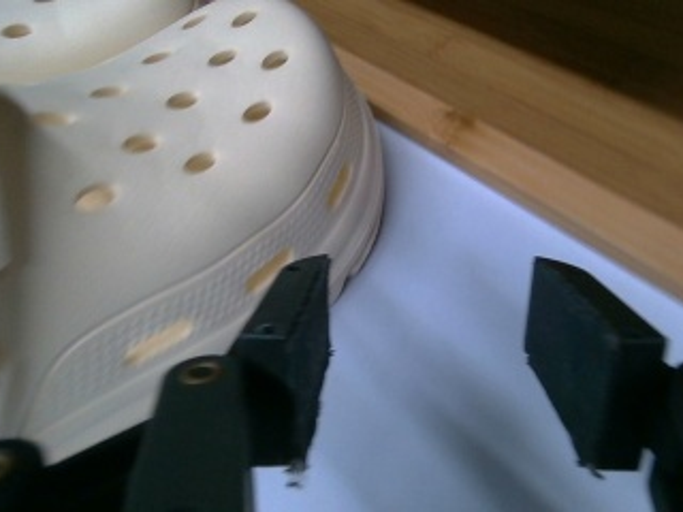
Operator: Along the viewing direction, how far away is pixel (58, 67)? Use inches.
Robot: 7.1 inches.
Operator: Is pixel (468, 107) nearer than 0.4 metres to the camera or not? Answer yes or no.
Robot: Yes.
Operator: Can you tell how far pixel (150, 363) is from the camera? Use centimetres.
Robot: 13.2 centimetres.
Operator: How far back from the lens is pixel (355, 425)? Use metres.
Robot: 0.148 metres.
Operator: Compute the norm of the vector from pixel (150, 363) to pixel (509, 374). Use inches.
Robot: 4.3 inches.
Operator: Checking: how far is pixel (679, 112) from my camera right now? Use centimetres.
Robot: 18.3 centimetres.
